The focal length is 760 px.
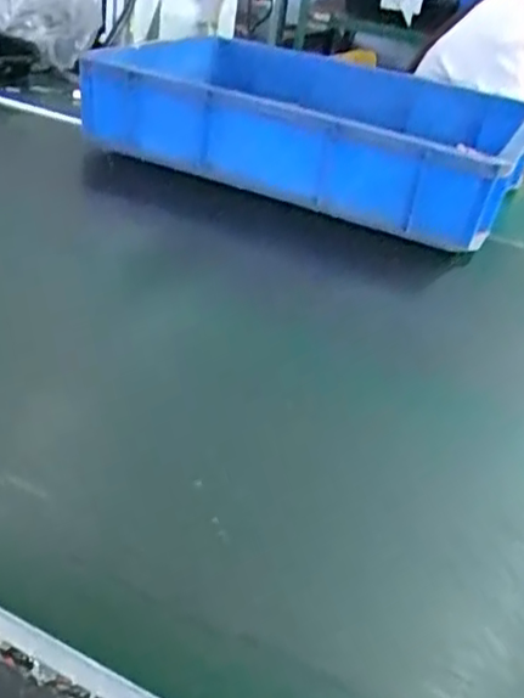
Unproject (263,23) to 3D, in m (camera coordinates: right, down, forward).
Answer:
(0.002, -0.798, 1.888)

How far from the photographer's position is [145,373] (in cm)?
133.9

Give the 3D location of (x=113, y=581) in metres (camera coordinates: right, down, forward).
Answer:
(-0.273, 0.429, 1.375)

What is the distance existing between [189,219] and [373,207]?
0.30m

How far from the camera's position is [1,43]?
1.29 m

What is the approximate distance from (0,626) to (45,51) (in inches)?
46.34

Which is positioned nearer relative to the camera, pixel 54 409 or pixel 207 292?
pixel 207 292

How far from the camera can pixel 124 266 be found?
125.8 centimetres

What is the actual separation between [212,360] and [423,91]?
0.54 metres

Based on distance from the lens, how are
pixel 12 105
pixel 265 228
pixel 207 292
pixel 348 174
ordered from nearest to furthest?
pixel 348 174 < pixel 265 228 < pixel 207 292 < pixel 12 105

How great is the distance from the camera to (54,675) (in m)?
0.39

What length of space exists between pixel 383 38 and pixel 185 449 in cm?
188.4

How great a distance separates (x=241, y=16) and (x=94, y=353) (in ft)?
3.17

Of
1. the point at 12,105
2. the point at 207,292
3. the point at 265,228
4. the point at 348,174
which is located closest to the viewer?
the point at 348,174

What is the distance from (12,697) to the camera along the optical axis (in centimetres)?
36.8

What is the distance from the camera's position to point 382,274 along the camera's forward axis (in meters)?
1.06

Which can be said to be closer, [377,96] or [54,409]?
[377,96]

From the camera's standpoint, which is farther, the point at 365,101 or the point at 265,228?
the point at 365,101

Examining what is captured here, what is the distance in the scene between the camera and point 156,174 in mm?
1102

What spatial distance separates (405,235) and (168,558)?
0.77 m

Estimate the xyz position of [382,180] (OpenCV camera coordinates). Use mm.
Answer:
(144, -202, 924)

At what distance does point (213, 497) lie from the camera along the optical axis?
1361 millimetres

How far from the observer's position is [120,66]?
1013 mm
